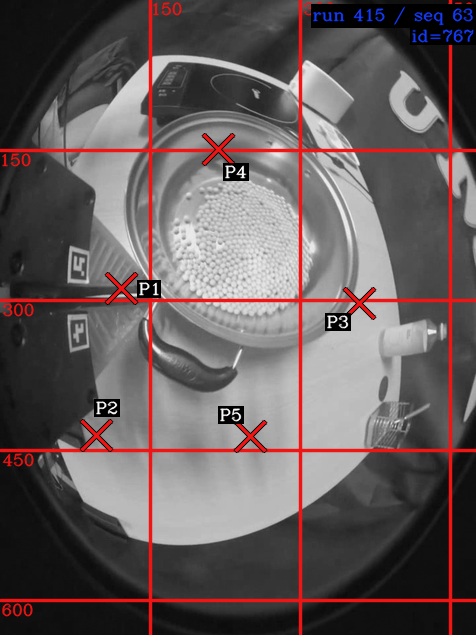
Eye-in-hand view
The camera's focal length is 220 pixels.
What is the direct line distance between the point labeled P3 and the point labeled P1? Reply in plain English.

The distance separating the point labeled P3 and the point labeled P1 is roughly 41.3 cm.

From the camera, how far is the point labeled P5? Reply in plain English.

The depth of the point labeled P5 is 22.9 cm.

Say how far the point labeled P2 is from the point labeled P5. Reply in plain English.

From the point labeled P2 to the point labeled P5 it is 20.3 cm.

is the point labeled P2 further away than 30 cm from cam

No

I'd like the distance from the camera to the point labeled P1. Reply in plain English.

The camera sees the point labeled P1 at a depth of 9.8 cm.

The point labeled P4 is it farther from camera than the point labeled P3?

No

